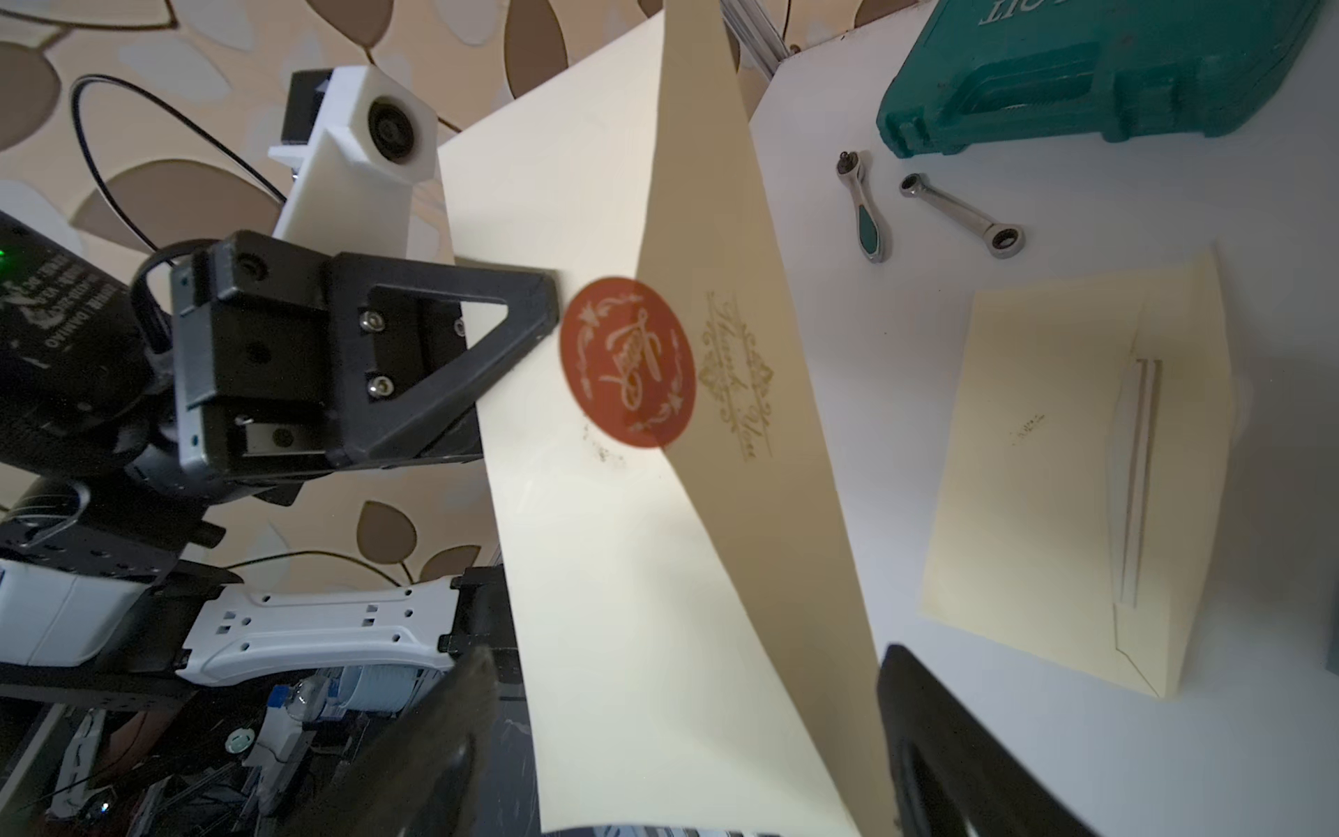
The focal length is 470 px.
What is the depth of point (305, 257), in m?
0.163
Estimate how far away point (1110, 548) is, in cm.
24.0
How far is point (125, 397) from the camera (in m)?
0.182
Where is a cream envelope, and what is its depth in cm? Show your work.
Pixel: (1020, 582)
Endpoints: (1050, 659), (1119, 274)
Apparent size = √((1119 − 1050)² + (659 − 274)²) = 391 px
Physical size ≈ 21.3 cm
Depth = focal length × physical size / apparent size = 470 × 21.3 / 391 = 25.6 cm
